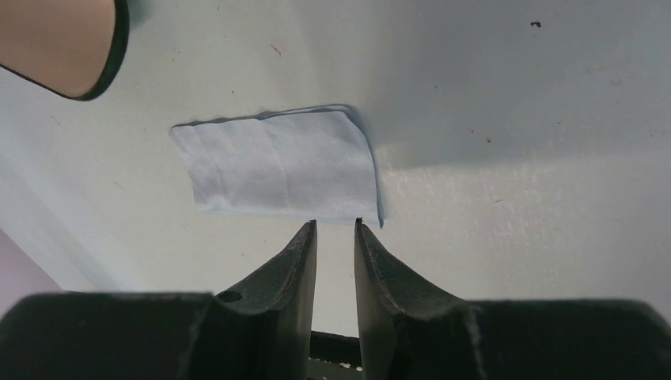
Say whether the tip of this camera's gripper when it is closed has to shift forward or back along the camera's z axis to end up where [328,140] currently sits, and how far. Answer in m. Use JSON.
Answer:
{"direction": "forward", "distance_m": 0.019}

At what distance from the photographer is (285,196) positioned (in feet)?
0.681

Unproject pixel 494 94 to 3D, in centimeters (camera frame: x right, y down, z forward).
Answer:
(5.8, -3.5, 12.5)

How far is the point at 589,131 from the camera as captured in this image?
118mm

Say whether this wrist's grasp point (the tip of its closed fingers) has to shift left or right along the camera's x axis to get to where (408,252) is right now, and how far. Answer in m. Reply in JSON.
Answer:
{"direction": "right", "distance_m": 0.041}

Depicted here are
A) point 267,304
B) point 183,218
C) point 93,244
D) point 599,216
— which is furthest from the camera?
point 93,244

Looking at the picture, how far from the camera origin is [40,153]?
1.102ft

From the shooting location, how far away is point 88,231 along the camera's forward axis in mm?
403

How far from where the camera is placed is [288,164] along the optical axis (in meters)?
0.190

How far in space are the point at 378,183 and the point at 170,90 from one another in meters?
0.135

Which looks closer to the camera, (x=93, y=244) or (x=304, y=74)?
(x=304, y=74)

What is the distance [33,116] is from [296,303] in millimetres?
354

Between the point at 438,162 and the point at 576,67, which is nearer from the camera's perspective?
the point at 576,67

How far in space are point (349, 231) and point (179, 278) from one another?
0.804ft

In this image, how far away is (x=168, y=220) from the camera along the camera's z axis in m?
0.294

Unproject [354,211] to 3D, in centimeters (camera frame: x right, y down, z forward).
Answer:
(0.9, 1.2, 18.7)

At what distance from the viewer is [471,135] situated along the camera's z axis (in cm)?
13.7

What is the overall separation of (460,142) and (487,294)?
90mm

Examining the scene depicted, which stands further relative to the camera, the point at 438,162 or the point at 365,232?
the point at 438,162

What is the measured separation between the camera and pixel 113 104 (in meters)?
0.234

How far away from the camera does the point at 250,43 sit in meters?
0.158

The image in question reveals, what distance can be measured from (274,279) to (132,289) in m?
0.467

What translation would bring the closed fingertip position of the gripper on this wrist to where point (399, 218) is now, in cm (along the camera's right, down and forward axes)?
(3.3, -0.2, 2.9)

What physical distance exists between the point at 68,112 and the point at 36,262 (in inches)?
20.77

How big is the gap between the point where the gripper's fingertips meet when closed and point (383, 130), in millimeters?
49

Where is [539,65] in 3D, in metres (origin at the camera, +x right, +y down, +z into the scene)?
(0.067, -0.042, 0.113)

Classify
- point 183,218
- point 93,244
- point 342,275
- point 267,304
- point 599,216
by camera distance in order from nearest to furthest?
1. point 267,304
2. point 599,216
3. point 342,275
4. point 183,218
5. point 93,244
